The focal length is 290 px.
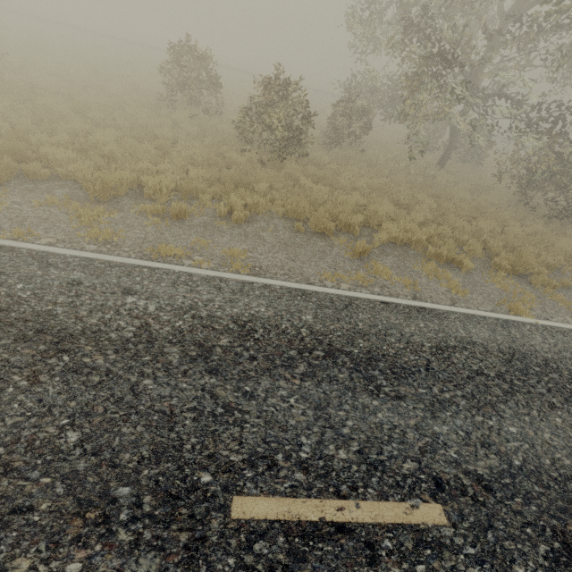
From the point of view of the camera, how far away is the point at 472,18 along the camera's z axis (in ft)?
30.7

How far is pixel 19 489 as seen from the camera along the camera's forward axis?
2.49 m

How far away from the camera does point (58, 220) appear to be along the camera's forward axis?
598 centimetres

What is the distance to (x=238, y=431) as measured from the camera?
3244 mm

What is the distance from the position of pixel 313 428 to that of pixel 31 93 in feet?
51.1

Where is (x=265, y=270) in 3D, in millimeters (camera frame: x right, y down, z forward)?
(-430, -334, 6113)

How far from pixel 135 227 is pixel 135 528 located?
5.55m

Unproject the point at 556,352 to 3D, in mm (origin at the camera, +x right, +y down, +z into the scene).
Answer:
(5358, 1320, 5668)

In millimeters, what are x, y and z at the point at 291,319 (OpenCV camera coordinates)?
(99, 569, 4855)

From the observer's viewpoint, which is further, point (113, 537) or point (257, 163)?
point (257, 163)

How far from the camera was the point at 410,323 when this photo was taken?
5438 mm

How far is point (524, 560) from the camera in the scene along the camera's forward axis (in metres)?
2.86

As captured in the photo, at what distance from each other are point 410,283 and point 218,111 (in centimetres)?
1401

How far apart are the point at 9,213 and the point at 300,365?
6.63 m

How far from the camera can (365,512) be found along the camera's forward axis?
9.48 ft

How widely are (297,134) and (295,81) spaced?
173 centimetres

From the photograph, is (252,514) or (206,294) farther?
(206,294)

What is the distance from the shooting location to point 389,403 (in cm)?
393

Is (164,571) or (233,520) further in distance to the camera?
(233,520)

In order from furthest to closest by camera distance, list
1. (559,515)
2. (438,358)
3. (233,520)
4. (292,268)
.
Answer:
(292,268) > (438,358) > (559,515) > (233,520)

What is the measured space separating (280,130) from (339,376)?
30.9 ft

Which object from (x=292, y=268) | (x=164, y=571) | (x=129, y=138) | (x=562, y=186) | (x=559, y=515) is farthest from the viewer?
(x=562, y=186)

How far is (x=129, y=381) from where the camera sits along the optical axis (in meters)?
3.43
